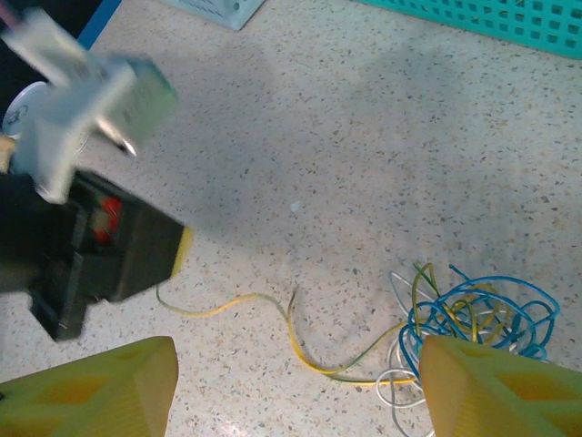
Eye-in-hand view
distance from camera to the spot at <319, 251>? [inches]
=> around 10.3 in
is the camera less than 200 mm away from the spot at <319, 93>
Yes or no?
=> no
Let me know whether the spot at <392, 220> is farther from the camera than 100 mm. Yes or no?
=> yes
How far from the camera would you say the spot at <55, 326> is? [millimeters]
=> around 152 mm
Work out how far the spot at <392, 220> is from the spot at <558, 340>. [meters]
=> around 0.114 m
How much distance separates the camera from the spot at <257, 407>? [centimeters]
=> around 23.8 cm
